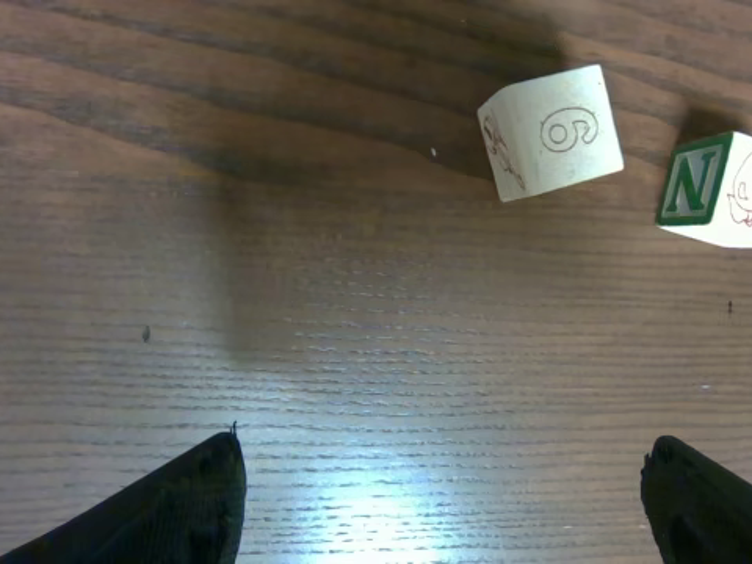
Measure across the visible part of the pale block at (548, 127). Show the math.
Actual size ≈ 3.0 cm
Opposite edges: (536, 79), (563, 186)
Apparent size = √((563 - 536)² + (186 - 79)²) = 110 px
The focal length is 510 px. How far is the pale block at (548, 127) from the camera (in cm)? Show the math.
Depth = focal length · actual size / apparent size = 510 · 3.0 / 110 = 13.9 cm
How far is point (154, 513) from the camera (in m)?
0.07
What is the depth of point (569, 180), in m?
0.14
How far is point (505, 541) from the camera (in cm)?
18.1
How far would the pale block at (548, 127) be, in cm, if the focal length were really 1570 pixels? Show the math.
Depth = focal length · actual size / apparent size = 1570 · 3.0 / 110 = 42.8 cm
